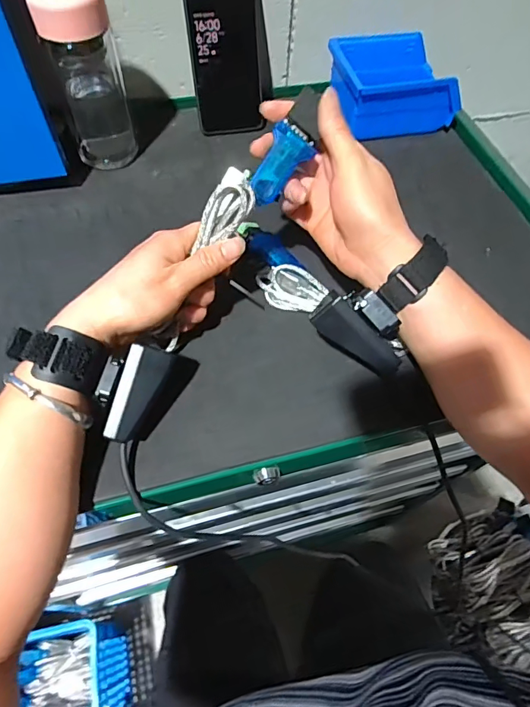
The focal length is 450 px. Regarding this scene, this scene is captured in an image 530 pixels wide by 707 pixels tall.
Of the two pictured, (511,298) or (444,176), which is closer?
(511,298)

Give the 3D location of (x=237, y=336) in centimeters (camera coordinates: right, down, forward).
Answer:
(-2.4, -1.5, 38.8)

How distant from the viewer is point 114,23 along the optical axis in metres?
0.491

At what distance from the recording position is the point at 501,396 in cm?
30.9

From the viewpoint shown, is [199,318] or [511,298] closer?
[199,318]

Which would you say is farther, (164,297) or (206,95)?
(206,95)

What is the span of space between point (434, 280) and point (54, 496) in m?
0.287

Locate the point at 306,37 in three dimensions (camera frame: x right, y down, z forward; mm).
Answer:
(52, -389, 549)

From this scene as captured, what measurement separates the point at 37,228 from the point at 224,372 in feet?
0.826

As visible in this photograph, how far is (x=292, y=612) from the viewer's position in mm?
747

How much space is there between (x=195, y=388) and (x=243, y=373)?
0.137 ft

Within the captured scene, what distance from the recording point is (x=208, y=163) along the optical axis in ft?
1.659

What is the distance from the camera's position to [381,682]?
29.0 centimetres

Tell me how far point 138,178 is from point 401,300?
0.332 metres

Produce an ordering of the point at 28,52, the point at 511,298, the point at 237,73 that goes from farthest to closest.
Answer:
the point at 237,73 > the point at 511,298 > the point at 28,52

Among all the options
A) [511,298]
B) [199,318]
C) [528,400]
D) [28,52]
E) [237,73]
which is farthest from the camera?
[237,73]

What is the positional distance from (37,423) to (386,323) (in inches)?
9.28

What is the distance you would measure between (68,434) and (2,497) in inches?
1.93

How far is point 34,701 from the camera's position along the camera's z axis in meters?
0.857

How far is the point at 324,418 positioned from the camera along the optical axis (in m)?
0.348

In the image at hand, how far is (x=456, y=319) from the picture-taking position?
0.314 metres

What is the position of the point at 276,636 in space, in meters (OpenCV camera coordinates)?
(0.019, 0.474, 0.748)

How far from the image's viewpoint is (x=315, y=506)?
577mm
